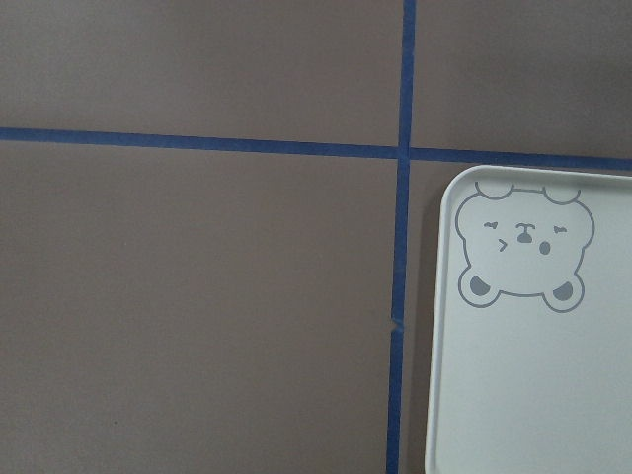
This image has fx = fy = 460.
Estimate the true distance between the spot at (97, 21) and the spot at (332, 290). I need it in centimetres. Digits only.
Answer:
27.8
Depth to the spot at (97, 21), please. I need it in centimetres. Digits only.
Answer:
35.5
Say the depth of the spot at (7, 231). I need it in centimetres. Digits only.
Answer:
35.1
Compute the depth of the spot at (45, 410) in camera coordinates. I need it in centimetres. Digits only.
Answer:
35.0
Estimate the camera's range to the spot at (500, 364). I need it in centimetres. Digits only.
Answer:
36.1
